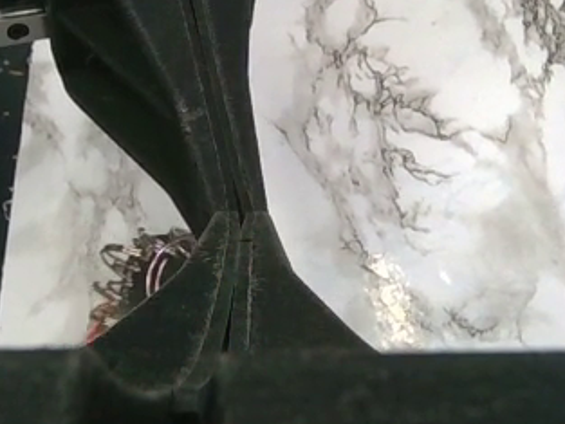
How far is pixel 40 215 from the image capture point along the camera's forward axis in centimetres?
35.8

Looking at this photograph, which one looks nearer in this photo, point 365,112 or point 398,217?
point 398,217

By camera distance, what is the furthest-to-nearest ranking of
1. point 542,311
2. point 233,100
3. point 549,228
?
1. point 549,228
2. point 542,311
3. point 233,100

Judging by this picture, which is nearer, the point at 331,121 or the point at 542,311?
the point at 542,311

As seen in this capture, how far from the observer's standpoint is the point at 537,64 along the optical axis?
0.370 m

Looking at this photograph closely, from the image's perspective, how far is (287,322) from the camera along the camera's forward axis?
90 millimetres

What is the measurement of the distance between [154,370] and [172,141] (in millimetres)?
99

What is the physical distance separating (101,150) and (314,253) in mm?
133

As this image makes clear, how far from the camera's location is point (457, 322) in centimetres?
29.8

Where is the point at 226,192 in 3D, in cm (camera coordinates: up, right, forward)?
(0.5, -1.2, 15.8)

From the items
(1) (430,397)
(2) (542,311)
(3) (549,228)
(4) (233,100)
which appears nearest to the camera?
(1) (430,397)

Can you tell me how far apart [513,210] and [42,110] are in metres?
0.260

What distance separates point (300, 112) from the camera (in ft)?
1.225

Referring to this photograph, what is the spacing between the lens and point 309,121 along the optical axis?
0.369 metres

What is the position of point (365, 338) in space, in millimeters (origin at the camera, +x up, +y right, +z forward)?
(-51, 34, 300)

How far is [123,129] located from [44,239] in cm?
18.5

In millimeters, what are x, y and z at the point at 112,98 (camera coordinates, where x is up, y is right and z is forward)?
(31, -46, 188)

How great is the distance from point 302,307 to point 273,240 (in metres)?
0.032

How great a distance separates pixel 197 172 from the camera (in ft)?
0.511

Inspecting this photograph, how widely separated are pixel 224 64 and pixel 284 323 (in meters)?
0.080

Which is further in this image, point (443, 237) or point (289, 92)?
point (289, 92)

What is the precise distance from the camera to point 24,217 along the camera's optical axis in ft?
1.175

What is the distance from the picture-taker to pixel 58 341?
317 millimetres
